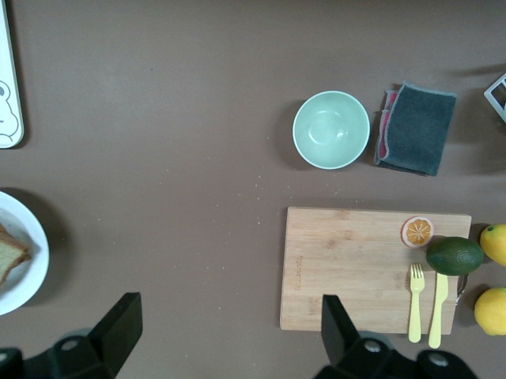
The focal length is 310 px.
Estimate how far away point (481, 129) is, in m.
0.525
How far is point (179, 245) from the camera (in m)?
0.560
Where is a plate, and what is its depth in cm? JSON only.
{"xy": [25, 279], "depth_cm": 54.8}
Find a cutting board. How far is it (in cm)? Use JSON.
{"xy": [349, 254], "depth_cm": 54.9}
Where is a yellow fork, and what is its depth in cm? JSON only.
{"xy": [417, 283], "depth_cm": 54.9}
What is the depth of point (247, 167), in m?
0.536
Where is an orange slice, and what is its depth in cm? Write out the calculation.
Pixel: (417, 232)
Edge pixels: (402, 232), (433, 232)
Size in pixels = 433 - 402 = 31 px
Actual size ~ 5.6 cm
Depth = focal length * actual size / size in pixels = 310 * 5.6 / 31 = 56.0 cm
